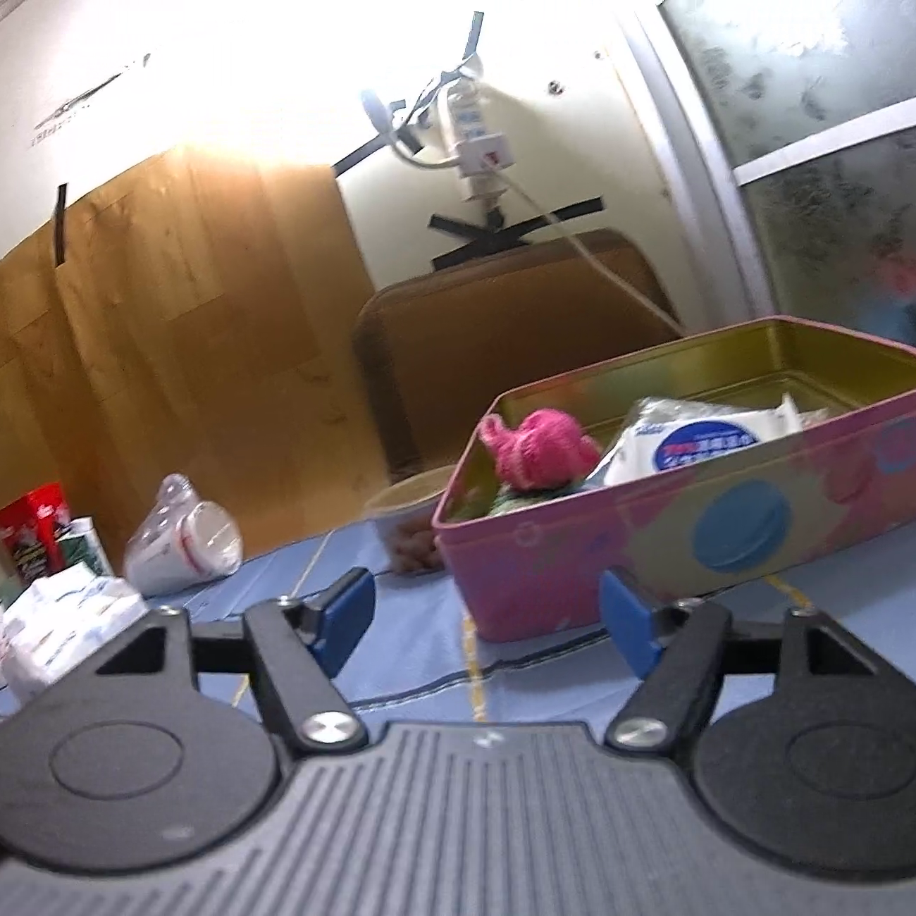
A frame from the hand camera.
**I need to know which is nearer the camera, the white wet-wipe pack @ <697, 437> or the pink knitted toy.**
white wet-wipe pack

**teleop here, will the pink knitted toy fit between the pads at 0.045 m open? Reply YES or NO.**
NO.

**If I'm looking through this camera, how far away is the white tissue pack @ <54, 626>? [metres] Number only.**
0.322

